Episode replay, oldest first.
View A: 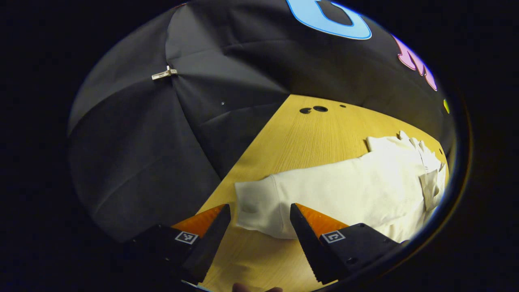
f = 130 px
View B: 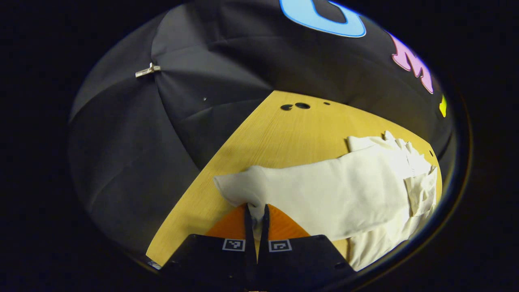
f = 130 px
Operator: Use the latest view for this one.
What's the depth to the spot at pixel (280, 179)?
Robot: around 18.8 centimeters
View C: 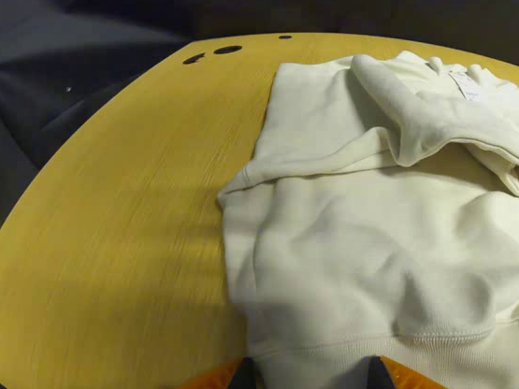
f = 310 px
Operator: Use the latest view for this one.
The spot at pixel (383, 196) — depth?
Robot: around 18.6 centimeters
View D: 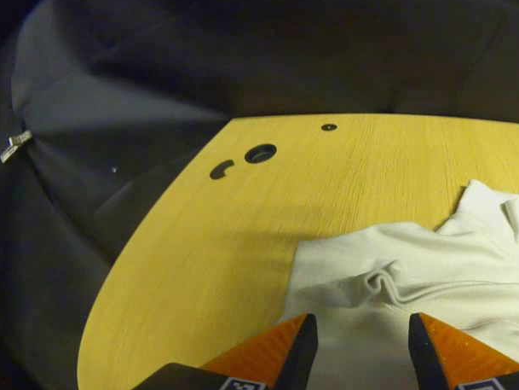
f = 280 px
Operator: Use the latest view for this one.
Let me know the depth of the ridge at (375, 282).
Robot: around 19.0 centimeters
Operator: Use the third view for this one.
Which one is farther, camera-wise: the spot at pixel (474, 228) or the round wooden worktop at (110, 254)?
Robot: the round wooden worktop at (110, 254)
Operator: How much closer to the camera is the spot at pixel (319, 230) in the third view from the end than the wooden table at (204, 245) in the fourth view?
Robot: 20.7 centimeters
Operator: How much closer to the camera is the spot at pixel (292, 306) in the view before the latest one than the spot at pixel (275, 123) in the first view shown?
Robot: 20.3 centimeters
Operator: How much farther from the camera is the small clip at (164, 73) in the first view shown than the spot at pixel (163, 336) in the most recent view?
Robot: 4.0 centimeters
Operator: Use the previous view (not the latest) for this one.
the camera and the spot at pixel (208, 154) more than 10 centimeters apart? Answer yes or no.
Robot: yes
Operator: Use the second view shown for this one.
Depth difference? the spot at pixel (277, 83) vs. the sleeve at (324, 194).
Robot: around 30.4 centimeters
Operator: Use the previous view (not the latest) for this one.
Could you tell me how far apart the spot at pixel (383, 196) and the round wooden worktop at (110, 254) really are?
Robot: around 20.1 centimeters
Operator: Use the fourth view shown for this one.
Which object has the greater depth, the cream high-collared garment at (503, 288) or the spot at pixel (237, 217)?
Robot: the spot at pixel (237, 217)
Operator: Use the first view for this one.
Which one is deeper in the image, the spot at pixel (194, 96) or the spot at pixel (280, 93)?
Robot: the spot at pixel (280, 93)
